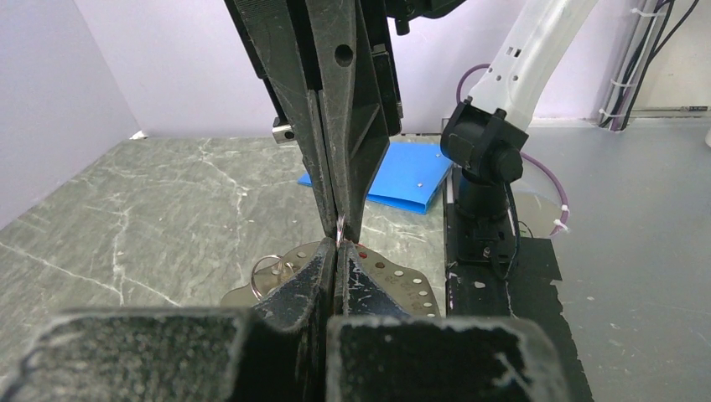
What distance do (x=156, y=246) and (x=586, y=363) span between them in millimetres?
537

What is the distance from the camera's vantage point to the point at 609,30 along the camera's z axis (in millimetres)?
585

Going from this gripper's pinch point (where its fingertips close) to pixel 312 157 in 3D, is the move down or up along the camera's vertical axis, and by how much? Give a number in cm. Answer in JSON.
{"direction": "up", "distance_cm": 3.7}

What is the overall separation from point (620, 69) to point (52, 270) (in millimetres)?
925

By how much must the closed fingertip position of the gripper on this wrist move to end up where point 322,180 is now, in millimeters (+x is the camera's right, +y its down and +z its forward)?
(-8, -27, 6)

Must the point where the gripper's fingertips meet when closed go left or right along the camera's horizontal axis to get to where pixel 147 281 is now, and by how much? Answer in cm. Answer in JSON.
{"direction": "left", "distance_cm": 26.0}

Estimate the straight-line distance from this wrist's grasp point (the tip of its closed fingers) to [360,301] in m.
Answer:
0.067

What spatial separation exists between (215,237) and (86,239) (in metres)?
0.210

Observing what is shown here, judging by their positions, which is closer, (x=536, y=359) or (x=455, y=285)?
(x=536, y=359)

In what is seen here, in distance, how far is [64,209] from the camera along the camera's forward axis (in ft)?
2.015

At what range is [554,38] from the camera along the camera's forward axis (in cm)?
36.0

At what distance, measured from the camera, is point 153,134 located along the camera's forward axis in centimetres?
87.6

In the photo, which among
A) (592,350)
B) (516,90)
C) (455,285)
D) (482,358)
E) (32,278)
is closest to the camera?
(482,358)

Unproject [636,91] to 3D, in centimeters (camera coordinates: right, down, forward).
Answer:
(47.6, -18.8, 60.3)

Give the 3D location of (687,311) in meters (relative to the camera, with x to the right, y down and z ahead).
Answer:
(0.330, 0.107, 0.355)

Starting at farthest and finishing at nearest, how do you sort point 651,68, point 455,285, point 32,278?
point 651,68, point 32,278, point 455,285

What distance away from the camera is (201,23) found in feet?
2.252

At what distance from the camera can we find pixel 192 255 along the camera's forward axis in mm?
494

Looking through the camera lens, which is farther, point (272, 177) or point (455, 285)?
point (272, 177)

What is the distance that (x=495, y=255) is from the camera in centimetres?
42.2

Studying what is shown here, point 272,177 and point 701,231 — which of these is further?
point 272,177

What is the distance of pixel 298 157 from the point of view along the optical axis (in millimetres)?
674

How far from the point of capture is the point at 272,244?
1.621 feet

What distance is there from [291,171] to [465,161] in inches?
12.91

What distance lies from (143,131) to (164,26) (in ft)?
0.918

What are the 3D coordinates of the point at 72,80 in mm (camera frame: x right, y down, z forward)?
(-553, -240, 701)

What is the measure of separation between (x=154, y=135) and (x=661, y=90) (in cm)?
107.7
